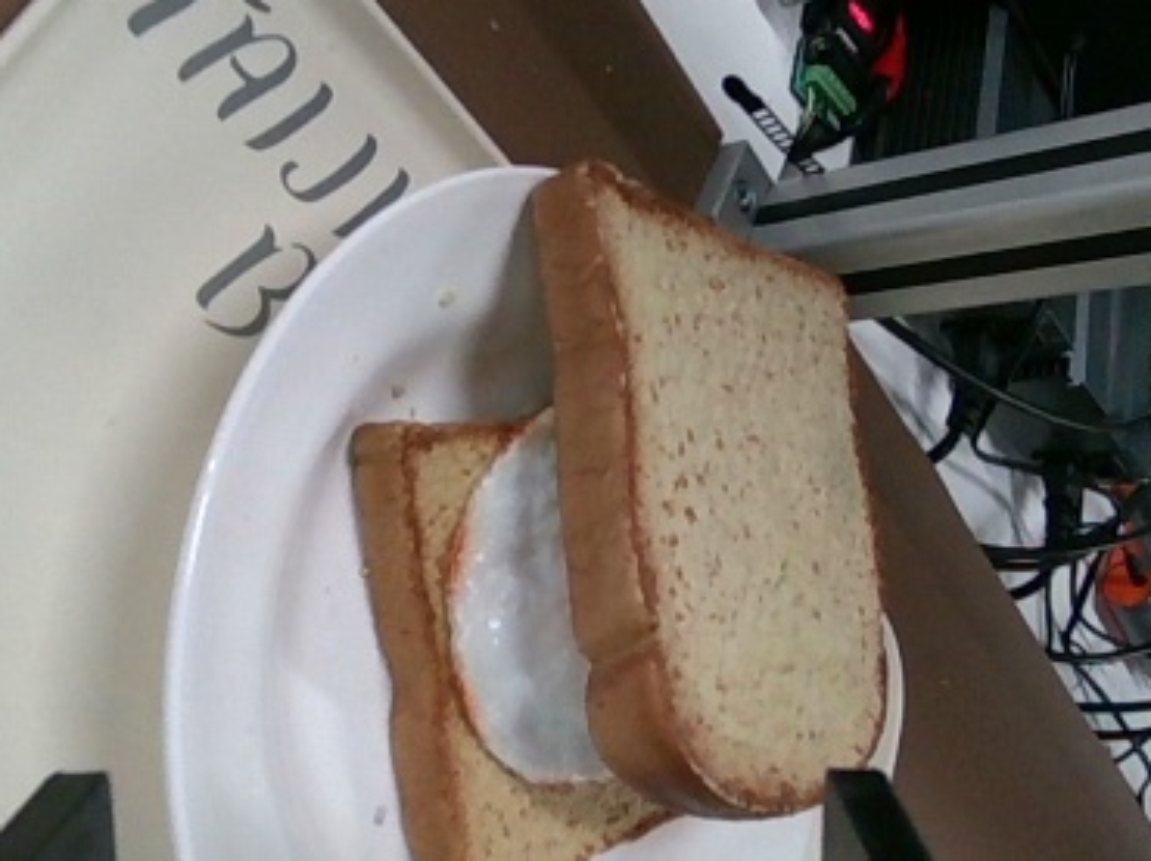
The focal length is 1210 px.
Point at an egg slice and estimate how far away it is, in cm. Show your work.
Position in the image: (521, 669)
Edge pixels: (491, 467), (541, 780)
Size in the image = √((541 - 491)² + (780 - 467)²) = 317 px
Physical size ≈ 7.1 cm
Depth = focal length · physical size / size in the image = 1210 · 7.1 / 317 = 27.1 cm
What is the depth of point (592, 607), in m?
0.250
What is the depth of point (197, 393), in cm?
24.8
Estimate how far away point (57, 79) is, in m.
0.231
